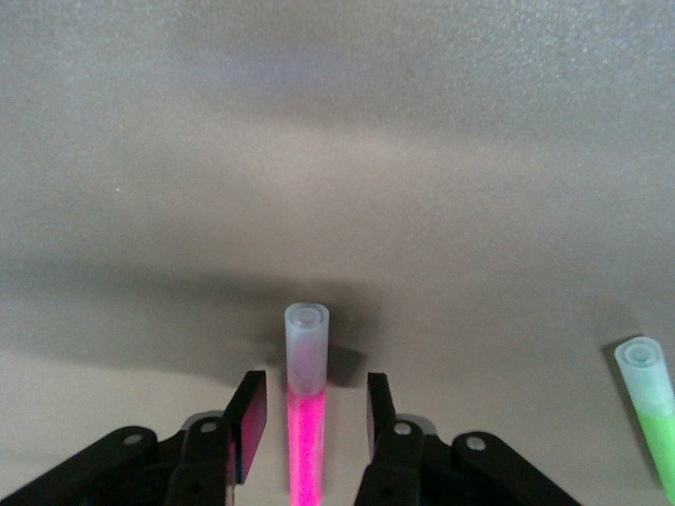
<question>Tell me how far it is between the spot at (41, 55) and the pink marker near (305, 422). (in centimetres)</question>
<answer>14.3 cm</answer>
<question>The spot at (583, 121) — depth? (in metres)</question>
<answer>0.110 m</answer>
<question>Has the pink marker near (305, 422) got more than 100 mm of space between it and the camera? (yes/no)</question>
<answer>yes</answer>
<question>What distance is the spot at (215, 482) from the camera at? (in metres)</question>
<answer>0.087 m</answer>
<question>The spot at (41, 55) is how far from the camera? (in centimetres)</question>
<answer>10.1 cm</answer>
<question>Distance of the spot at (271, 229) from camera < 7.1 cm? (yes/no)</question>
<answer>no</answer>
